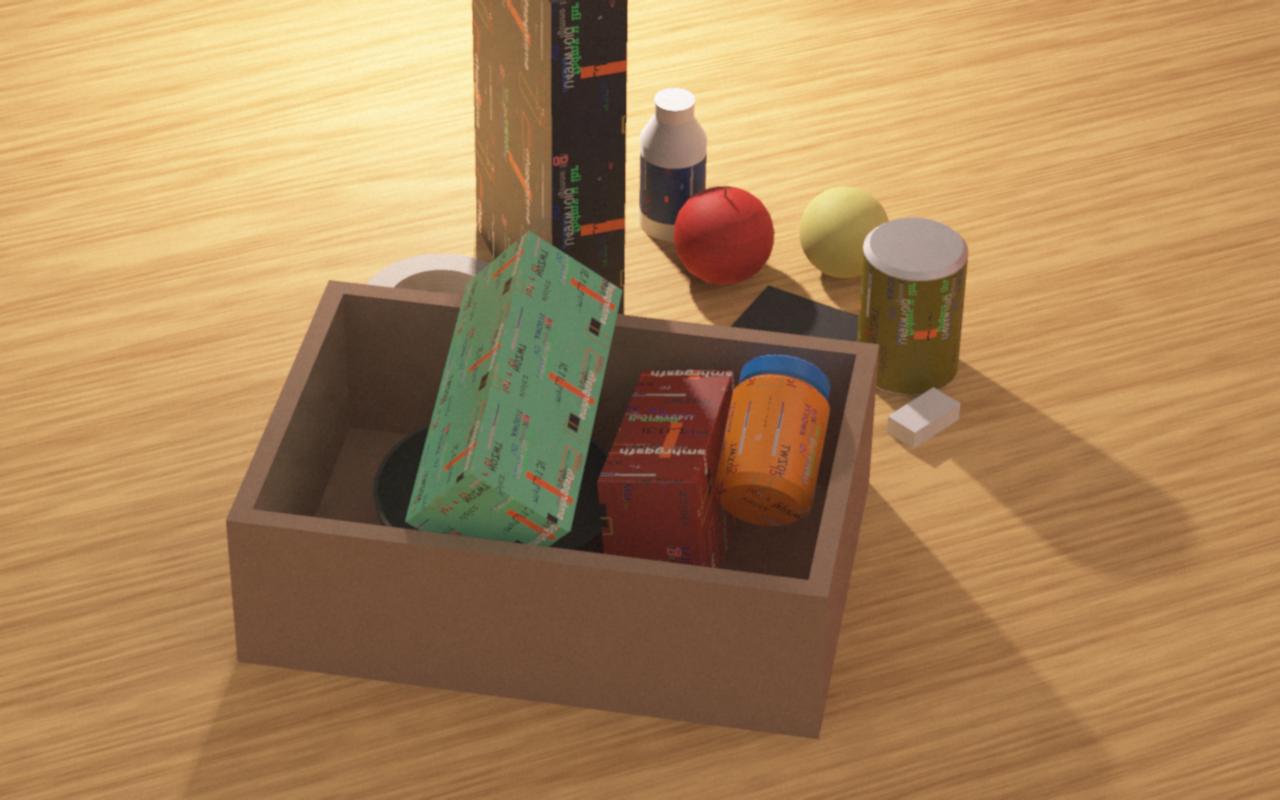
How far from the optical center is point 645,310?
97.46 inches

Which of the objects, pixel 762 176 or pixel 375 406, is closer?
pixel 375 406

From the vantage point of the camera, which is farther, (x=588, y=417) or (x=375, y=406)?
(x=375, y=406)

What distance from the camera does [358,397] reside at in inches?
92.11

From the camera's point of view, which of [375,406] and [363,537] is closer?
[363,537]

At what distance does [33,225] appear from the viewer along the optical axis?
8.368 ft

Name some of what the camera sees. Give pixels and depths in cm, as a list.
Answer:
- block (923,418): 235.5 cm
- box (669,471): 211.9 cm

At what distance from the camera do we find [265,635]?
2.151 meters

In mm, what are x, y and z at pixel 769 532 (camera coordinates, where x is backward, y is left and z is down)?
(-2274, -88, 90)

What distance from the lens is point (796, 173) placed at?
103.11 inches

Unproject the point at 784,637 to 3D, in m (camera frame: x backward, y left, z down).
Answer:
(-2.073, -0.089, 0.147)

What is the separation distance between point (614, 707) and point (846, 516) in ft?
0.628

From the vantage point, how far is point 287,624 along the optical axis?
84.33 inches

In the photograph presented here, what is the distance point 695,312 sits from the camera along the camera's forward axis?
247.4 centimetres

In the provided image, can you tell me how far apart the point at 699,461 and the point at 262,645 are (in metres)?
0.307

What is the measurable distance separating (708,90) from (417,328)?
0.509 m

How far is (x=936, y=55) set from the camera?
2.757 meters

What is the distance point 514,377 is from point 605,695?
211 mm
